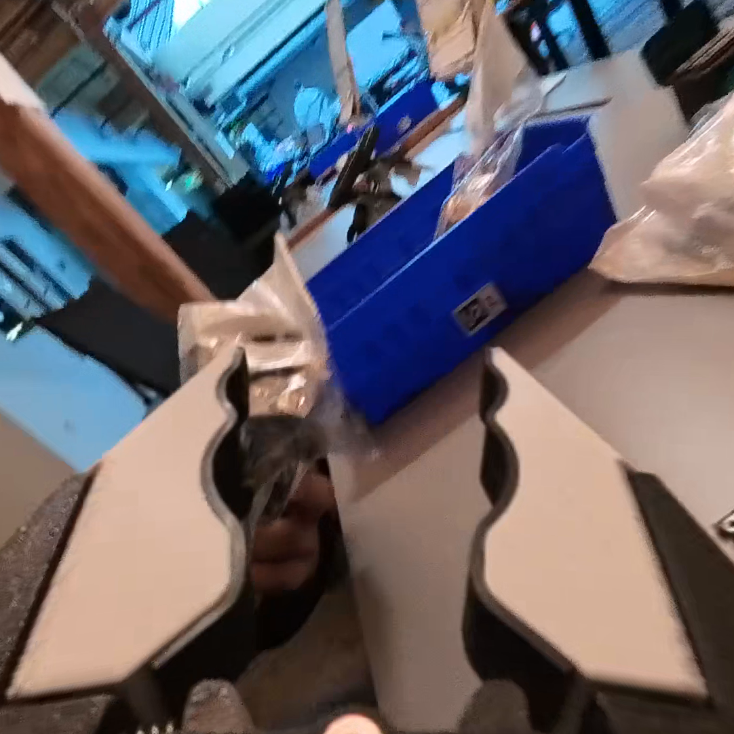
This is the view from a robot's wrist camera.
whats closer to the camera pixel x=636, y=34 or pixel x=503, y=482 pixel x=503, y=482
What's the distance from my viewpoint to pixel x=661, y=519, in inches? 3.2
Does pixel x=283, y=315 lie beyond 16 inches of the camera? No.
From the camera, how far is pixel x=80, y=728, in inches? 2.2
From the camera, how far is pixel x=368, y=398, in inches? 18.6
Checking: how far is pixel x=450, y=285 from my camera right now, in inches? 17.7
Any idea how far pixel x=283, y=315 is from pixel x=368, y=398, in inches? 10.9
I need the actual distance from pixel x=661, y=519 to pixel x=80, y=728, not the on-screen one. Give it in inches. 3.2
